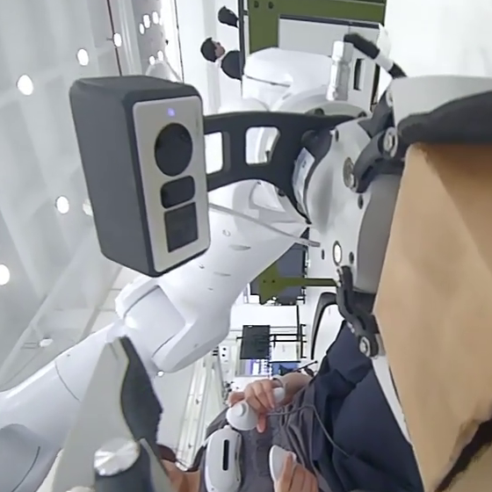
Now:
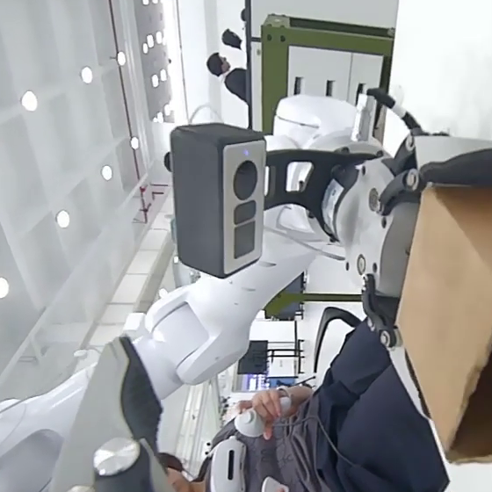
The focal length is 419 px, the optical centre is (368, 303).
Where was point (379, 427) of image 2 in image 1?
[377, 419]
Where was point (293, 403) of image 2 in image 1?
[287, 392]
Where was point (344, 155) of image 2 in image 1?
[318, 117]
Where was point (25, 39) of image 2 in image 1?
[20, 21]
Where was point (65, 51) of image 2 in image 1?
[60, 33]
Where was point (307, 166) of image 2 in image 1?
[272, 132]
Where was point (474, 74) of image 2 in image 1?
[478, 20]
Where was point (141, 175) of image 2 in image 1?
hidden
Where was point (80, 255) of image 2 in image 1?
[80, 241]
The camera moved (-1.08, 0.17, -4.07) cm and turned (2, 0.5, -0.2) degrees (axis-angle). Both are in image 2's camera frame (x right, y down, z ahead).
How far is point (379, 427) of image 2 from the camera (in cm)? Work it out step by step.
Same point in image 1: (377, 419)
Lens distortion: small
Corrected for the turn = (377, 419) rotated by (-2, -0.5, 0.2) degrees = (373, 435)
Disparity in y = 435 - 427 = 8 px, too small to triangulate
Estimated depth ~ 75.6 cm
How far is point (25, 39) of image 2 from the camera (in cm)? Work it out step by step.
Same point in image 1: (20, 21)
Lens distortion: too large to triangulate
Estimated depth ~ 441.0 cm
